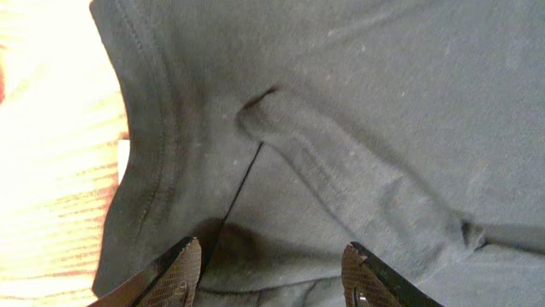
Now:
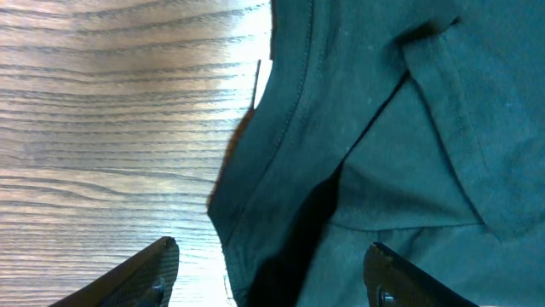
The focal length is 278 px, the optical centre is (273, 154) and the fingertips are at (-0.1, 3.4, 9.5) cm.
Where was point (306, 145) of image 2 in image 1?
[175, 213]
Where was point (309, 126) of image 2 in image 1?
[175, 195]
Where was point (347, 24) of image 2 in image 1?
[190, 101]
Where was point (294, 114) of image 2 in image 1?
[159, 185]
